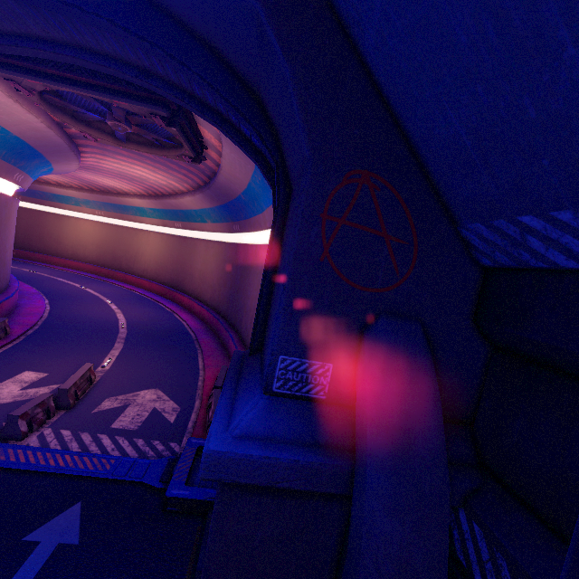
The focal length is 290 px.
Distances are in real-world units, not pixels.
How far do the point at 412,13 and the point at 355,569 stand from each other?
21.5ft

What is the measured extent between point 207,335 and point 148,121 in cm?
1548

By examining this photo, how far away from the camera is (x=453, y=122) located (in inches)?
141

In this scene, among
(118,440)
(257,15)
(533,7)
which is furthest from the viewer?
(118,440)

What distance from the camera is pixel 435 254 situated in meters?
4.73

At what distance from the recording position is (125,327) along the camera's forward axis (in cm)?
2152

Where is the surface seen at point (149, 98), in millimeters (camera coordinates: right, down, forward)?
(-4477, -6129, 9273)

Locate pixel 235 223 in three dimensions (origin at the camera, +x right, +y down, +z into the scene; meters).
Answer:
(-4.20, -5.12, 22.59)

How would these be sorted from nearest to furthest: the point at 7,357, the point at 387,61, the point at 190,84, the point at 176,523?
the point at 387,61 < the point at 176,523 < the point at 190,84 < the point at 7,357

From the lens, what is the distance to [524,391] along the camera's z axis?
166 inches

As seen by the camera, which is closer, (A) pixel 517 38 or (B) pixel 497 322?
(A) pixel 517 38

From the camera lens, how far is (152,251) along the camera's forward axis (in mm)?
37719

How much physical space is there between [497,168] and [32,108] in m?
17.2

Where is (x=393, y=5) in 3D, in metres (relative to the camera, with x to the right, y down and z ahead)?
(1.21, -3.27, 3.34)

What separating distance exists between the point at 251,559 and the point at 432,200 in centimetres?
632

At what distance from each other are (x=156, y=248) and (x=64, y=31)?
32.0 metres

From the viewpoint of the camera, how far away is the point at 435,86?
11.5 feet

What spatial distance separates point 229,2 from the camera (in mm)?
4594

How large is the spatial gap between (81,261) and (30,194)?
1195 centimetres

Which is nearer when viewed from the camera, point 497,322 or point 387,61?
point 387,61

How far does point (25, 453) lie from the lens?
8.33 metres

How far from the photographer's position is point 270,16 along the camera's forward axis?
413cm

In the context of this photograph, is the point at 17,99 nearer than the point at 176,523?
No
